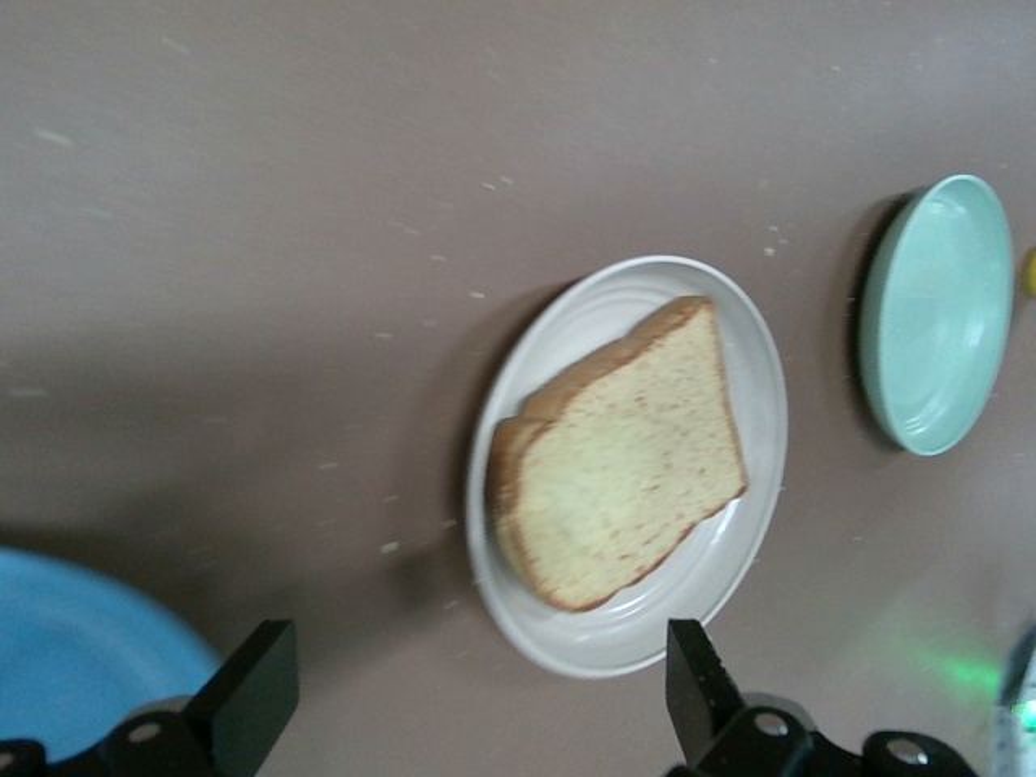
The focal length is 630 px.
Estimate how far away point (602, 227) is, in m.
0.292
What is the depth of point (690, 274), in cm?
30.3
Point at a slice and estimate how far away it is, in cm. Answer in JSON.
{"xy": [620, 454], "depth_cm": 29.2}
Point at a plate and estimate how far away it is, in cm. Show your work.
Pixel: (609, 640)
Edges: (557, 670), (694, 261)
Size in pixels = sqrt((694 - 557)^2 + (670 - 261)^2) = 431 px
True size: about 20.0 cm
Depth = focal length * true size / size in pixels = 630 * 20.0 / 431 = 29.2 cm
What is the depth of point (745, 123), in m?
0.335
